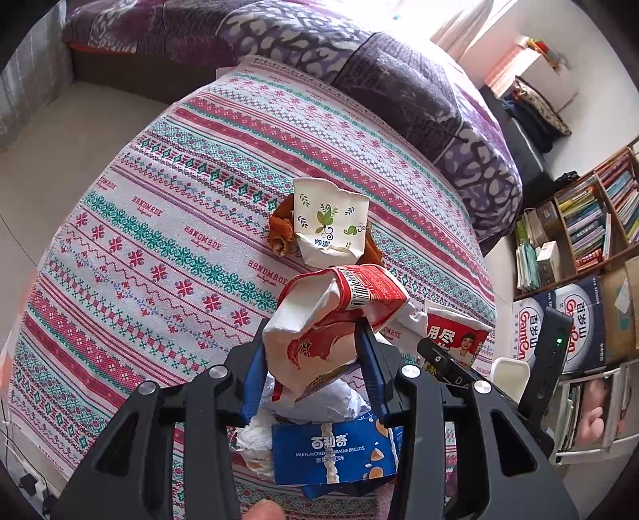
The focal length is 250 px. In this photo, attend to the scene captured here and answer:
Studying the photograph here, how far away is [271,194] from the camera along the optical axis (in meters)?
0.251

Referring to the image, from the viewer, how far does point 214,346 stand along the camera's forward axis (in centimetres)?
18.9

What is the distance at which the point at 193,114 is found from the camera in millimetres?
250

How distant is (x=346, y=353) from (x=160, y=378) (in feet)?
0.525

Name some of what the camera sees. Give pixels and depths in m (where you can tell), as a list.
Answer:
- patterned tablecloth (159, 223): 0.200 m
- bookshelf (590, 216)
- purple quilt (399, 88): 0.361 m
- crushed red-and-white carton (319, 324): 0.105 m

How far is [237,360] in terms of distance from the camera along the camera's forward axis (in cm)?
8.4

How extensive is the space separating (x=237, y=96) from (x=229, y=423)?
37.2cm

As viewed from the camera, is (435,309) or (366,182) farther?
(366,182)

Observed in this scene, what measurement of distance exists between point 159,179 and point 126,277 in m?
0.108

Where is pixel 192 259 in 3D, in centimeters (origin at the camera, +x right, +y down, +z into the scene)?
(-11.1, -0.5, 20.4)

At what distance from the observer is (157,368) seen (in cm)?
16.2

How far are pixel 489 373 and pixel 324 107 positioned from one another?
0.510m

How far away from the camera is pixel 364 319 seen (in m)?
0.110

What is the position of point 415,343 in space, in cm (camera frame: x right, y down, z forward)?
(12.0, 9.4, 26.5)

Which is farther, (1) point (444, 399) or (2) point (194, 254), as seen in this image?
(2) point (194, 254)

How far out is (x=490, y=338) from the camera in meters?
0.322

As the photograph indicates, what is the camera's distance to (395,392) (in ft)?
0.227
